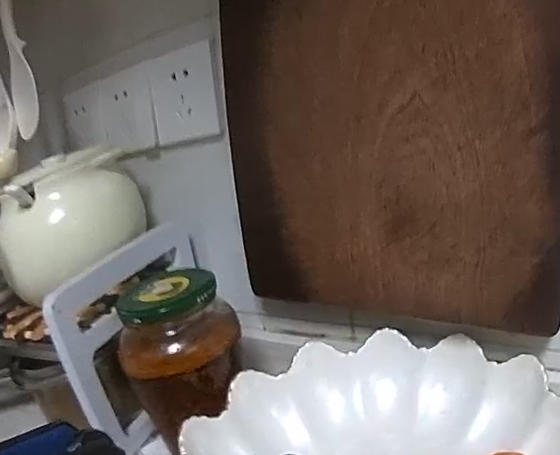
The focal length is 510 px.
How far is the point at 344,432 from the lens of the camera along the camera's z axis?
1.205 ft

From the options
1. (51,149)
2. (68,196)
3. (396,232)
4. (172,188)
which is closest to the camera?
(396,232)

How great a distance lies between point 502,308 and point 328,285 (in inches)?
5.60

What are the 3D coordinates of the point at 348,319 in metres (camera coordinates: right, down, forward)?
(0.062, 0.083, 0.447)

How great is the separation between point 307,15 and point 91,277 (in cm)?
25.3

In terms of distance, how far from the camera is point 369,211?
365mm

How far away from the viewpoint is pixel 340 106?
0.356m

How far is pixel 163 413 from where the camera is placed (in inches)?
14.58

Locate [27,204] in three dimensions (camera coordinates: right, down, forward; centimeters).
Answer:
(-23.0, -3.4, 41.9)

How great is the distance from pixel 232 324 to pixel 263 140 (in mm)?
144

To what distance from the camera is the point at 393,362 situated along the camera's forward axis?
386 millimetres

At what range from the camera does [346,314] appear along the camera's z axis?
1.466ft

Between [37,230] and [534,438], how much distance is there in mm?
439

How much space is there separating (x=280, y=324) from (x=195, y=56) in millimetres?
272

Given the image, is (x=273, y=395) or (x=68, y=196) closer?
(x=273, y=395)

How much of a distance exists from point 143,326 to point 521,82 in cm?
30.2

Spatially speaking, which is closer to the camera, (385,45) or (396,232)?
(385,45)

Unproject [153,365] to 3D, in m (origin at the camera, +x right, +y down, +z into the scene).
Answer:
(-0.097, 0.094, 0.359)

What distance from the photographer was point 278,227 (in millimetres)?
418

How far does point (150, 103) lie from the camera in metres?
0.493

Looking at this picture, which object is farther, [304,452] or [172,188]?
[172,188]

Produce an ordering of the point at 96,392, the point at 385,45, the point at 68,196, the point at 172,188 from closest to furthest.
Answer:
1. the point at 385,45
2. the point at 96,392
3. the point at 68,196
4. the point at 172,188

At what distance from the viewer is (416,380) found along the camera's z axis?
37.7 centimetres
